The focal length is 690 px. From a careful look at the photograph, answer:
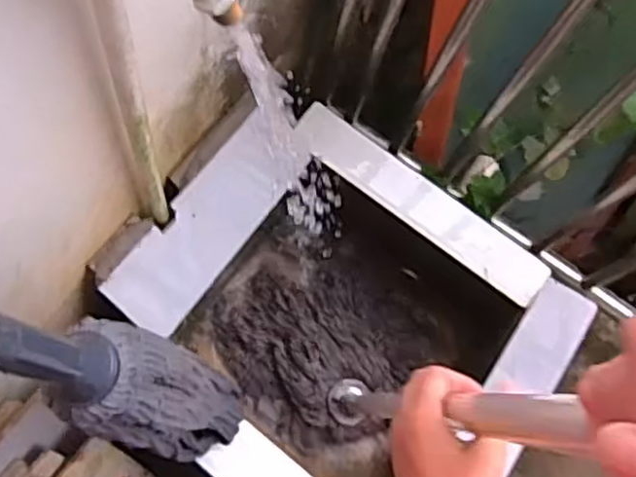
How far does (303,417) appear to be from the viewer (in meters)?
1.067

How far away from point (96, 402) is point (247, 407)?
552 millimetres

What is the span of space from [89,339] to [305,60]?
0.668 m

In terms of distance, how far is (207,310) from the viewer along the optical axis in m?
1.098

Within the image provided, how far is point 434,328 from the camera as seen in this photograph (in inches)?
45.29

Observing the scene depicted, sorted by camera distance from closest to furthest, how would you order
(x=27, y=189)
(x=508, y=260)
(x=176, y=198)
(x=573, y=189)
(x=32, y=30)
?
(x=32, y=30) < (x=27, y=189) < (x=176, y=198) < (x=508, y=260) < (x=573, y=189)

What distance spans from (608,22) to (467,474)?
802 mm

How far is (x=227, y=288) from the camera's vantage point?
111.3cm

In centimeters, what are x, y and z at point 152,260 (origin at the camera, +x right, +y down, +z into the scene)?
(-21.4, 2.6, 88.5)

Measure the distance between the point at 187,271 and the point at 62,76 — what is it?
1.435 ft

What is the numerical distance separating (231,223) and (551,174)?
47.6 cm

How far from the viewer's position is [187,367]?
2.244ft

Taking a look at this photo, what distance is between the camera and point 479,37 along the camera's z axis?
1.005 m

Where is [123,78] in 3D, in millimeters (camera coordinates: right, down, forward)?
(-163, -133, 551)

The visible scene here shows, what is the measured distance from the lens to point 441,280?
1150mm

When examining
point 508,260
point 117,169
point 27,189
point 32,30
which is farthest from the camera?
point 508,260

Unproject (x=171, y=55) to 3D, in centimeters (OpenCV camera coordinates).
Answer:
(-14.4, -18.0, 65.1)

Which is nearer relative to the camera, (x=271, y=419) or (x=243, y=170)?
(x=243, y=170)

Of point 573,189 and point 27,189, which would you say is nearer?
point 27,189

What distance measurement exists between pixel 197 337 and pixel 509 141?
56.6 centimetres

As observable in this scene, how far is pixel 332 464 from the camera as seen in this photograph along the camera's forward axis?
1.070m

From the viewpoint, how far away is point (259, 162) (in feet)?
3.061
